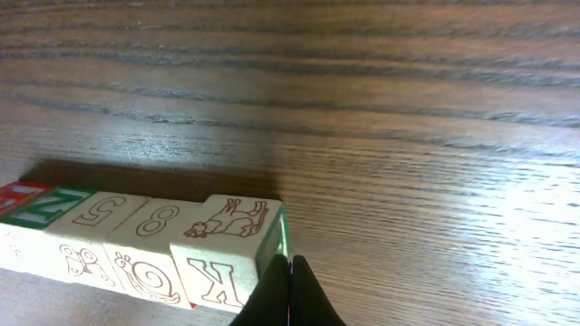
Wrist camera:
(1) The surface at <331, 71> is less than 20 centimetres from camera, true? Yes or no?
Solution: yes
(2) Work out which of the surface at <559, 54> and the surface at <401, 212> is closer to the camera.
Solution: the surface at <559, 54>
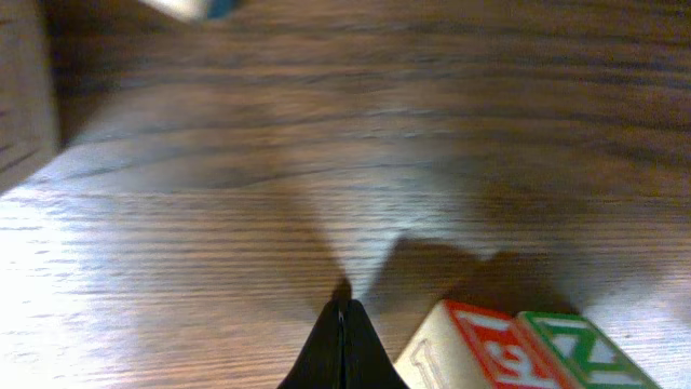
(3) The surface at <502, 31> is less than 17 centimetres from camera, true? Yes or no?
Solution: yes
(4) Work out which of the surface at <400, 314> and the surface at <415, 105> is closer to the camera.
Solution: the surface at <415, 105>
